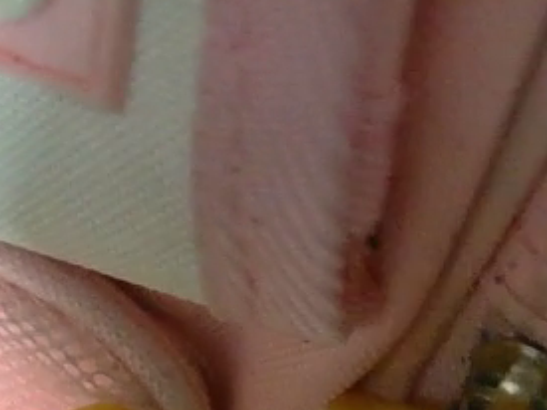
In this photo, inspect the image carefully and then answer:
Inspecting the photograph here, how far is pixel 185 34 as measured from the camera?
2.64 inches

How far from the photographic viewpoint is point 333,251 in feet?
0.245

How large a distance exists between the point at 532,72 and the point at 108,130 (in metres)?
0.039

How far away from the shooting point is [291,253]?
7.6cm

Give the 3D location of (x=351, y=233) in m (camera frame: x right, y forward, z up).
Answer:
(0.007, 0.075, -0.003)

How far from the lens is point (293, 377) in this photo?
85 millimetres

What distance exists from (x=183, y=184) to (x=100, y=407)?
2.8 centimetres

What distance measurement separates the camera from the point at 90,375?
0.284 feet

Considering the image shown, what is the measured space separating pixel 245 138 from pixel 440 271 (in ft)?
0.078

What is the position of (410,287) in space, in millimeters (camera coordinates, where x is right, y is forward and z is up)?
(13, 79, -8)

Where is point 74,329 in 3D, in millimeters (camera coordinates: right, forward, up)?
(-22, 85, -13)

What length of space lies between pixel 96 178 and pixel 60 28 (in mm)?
15

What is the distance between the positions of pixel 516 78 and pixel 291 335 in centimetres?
3.5

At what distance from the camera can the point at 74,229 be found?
0.081 m

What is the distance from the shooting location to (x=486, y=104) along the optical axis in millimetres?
70

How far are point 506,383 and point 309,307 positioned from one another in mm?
20

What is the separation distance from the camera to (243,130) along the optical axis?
71mm

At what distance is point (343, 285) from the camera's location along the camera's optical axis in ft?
0.251
